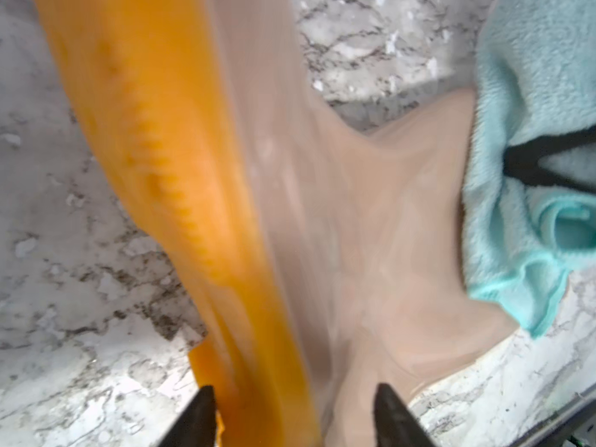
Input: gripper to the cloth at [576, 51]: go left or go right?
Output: right
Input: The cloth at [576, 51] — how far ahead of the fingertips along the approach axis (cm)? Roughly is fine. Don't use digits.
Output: nine centimetres
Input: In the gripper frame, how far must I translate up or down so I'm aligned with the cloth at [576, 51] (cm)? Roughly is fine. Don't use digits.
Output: up ten centimetres
